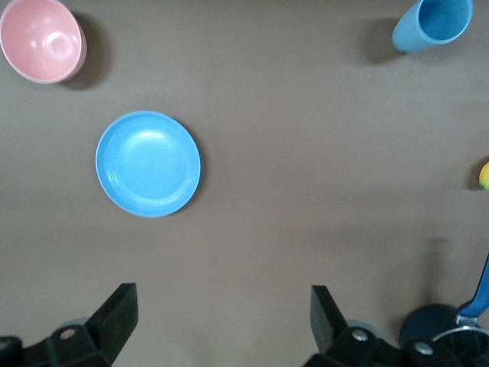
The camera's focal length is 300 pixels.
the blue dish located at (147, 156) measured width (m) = 0.20
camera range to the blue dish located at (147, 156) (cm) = 57
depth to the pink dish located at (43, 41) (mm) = 523
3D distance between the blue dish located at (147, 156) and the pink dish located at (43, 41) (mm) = 269
